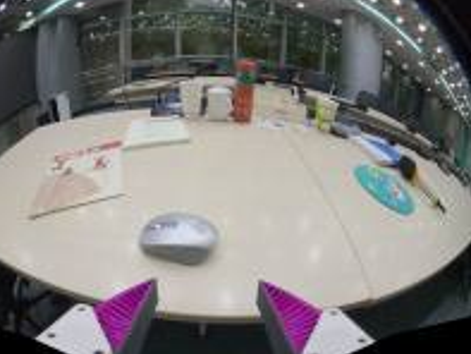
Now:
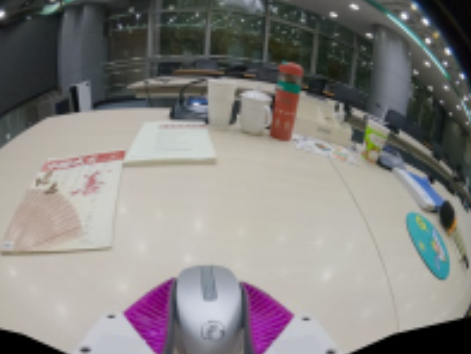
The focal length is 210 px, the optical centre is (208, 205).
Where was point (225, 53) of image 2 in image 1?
[196, 53]
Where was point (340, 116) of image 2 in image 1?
[295, 98]
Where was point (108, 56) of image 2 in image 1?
[83, 66]
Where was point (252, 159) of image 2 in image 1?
[218, 137]
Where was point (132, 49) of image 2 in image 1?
[105, 56]
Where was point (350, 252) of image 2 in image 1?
[293, 185]
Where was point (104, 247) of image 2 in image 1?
[119, 194]
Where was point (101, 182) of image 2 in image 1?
[108, 162]
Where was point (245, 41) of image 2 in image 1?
[215, 39]
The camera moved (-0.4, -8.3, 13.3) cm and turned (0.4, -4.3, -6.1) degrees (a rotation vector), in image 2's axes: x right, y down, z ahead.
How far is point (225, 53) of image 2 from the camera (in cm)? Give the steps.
Same point in image 1: (196, 53)
Lens distortion: too large to triangulate
Depth by eye ≈ 398.9 cm
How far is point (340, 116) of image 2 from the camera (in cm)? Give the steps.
Same point in image 1: (295, 98)
Lens distortion: too large to triangulate
Depth by eye ≈ 58.8 cm
